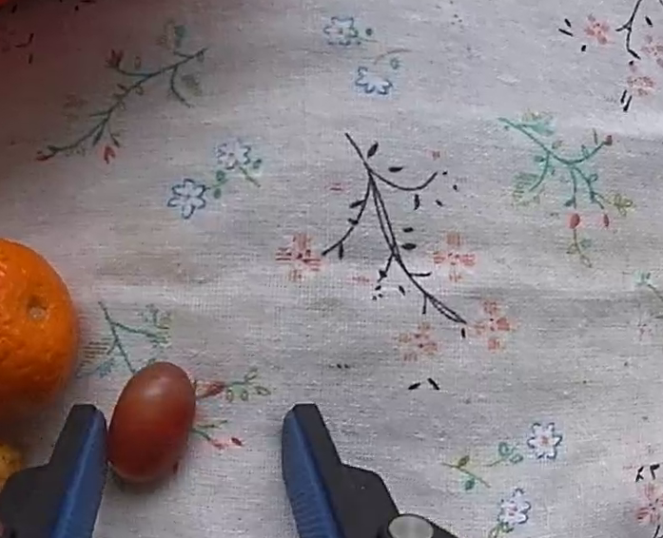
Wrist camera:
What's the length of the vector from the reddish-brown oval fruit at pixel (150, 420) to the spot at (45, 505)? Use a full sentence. From the reddish-brown oval fruit at pixel (150, 420) to the spot at (45, 505) it is 0.036 m.
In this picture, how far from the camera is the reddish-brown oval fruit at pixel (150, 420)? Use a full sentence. In this image, the depth of the reddish-brown oval fruit at pixel (150, 420) is roughly 0.112 m.
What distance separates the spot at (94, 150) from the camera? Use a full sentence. In camera coordinates, the spot at (94, 150) has a depth of 0.136 m.
